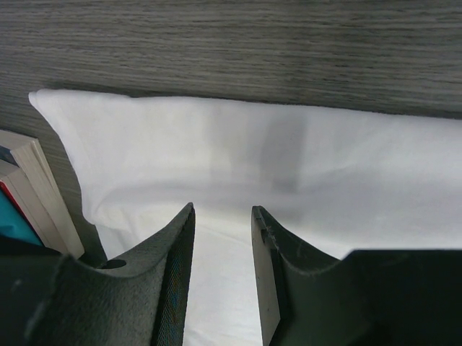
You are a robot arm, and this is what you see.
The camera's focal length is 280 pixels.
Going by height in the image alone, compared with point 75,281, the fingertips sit higher.
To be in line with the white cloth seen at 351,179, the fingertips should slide 6.2 centimeters right.
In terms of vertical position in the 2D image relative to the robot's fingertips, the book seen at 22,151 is further up.
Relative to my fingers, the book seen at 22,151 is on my left.
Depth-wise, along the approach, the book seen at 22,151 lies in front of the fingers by 8.2 centimeters.
